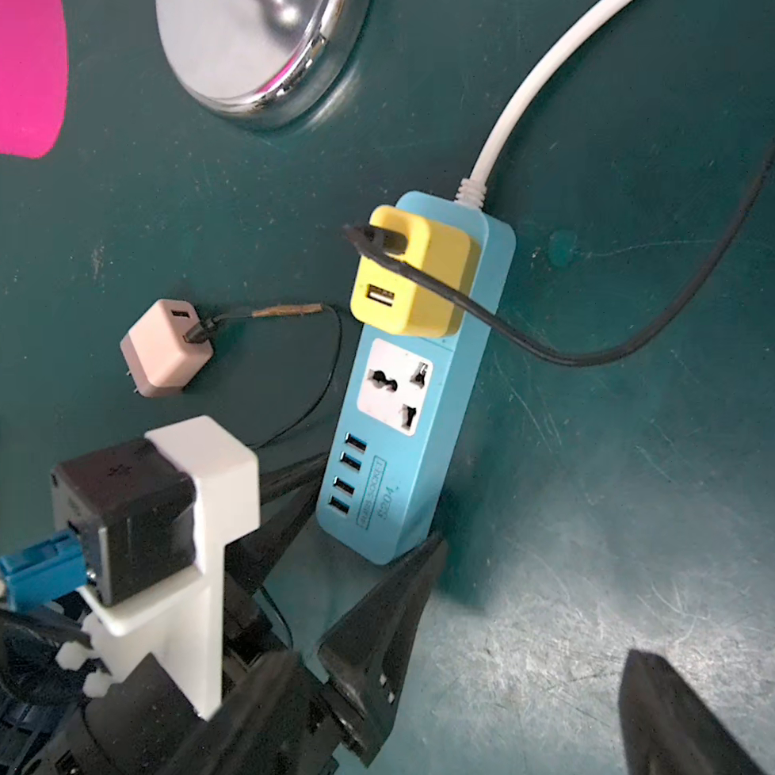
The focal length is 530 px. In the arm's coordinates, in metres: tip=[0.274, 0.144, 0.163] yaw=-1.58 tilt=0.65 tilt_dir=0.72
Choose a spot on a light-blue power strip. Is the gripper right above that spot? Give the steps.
Light-blue power strip: at (378, 498)
Going straight down, the gripper lands at: (610, 511)
Offset right in the image ≈ -0.097 m
Offset up in the image ≈ 0.002 m
Image right, in the arm's axes = (cos(yaw), sin(yaw)) = (cos(-1.58), sin(-1.58)) = (-0.009, -1.000)
Image up, in the arm's axes = (-sin(yaw), cos(yaw)) = (1.000, -0.009)
Move = offset right × image right + offset up × image up = -0.097 × (-0.009, -1.000) + 0.002 × (1.000, -0.009) = (0.003, 0.097) m
Target = tip + move = (0.274, 0.144) + (0.003, 0.097) = (0.277, 0.241) m
Distance to move = √(0.003² + 0.097²) = 0.097 m
Lined up (within 0.02 m)? 0.097 ≥ 0.02, so no
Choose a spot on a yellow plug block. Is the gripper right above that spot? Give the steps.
Yellow plug block: at (398, 307)
Going straight down, the gripper lands at: (610, 511)
Offset right in the image ≈ -0.065 m
Offset up in the image ≈ 0.078 m
Image right, in the arm's axes = (cos(yaw), sin(yaw)) = (cos(-1.58), sin(-1.58)) = (-0.009, -1.000)
Image up, in the arm's axes = (-sin(yaw), cos(yaw)) = (1.000, -0.009)
Move = offset right × image right + offset up × image up = -0.065 × (-0.009, -1.000) + 0.078 × (1.000, -0.009) = (0.079, 0.064) m
Target = tip + move = (0.274, 0.144) + (0.079, 0.064) = (0.353, 0.208) m
Distance to move = √(0.079² + 0.064²) = 0.102 m
Lined up (within 0.02 m)? 0.102 ≥ 0.02, so no
